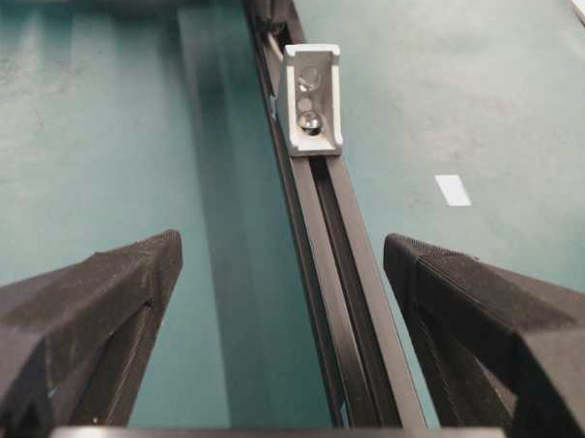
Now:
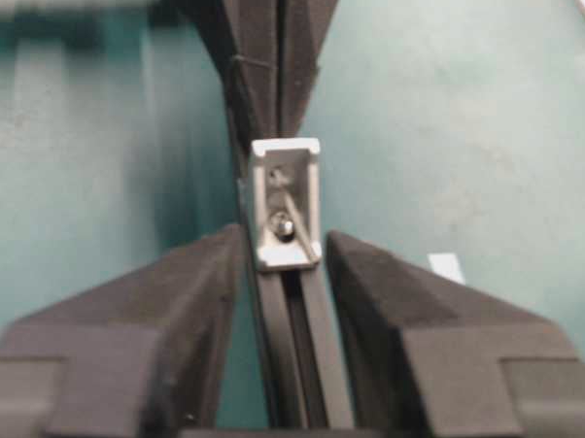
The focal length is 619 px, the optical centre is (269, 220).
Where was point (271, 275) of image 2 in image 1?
[301, 159]
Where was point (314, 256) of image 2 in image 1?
[336, 144]
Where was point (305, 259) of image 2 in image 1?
[330, 147]
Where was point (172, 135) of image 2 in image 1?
[208, 85]
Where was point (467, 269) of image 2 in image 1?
[469, 186]
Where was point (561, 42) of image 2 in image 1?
[546, 19]
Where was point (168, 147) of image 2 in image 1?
[205, 93]
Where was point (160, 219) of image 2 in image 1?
[201, 146]
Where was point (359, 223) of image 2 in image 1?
[373, 152]
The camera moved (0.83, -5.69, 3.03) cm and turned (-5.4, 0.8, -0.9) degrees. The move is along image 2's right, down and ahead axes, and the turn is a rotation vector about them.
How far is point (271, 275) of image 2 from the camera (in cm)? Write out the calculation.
In image 1: (301, 159)
Lens distortion: small
Corrected for the turn = (301, 159) rotated by (5.4, -0.8, 0.9) degrees = (294, 100)
Shift in y = 100 - 275 = -175 px
Pixels from centre = 100 - 220 = -120 px
Depth = (focal length * move down - pixels from centre * move ahead) / shift = (619 * (-5.69) - (-120) * 3.03) / (-175) = (-3522.11 - (-363.6)) / (-175) = -3158.51 / (-175) = 18.0 cm
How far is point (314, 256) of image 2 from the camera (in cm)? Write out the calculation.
In image 1: (336, 144)
Lens distortion: small
Corrected for the turn = (336, 144) rotated by (5.4, -0.8, 0.9) degrees = (330, 85)
Shift in y = 85 - 256 = -171 px
Pixels from centre = 85 - 220 = -135 px
Depth = (focal length * move down - pixels from centre * move ahead) / shift = (619 * (-5.69) - (-135) * 3.03) / (-171) = (-3522.11 - (-409.05)) / (-171) = -3113.06 / (-171) = 18.2 cm
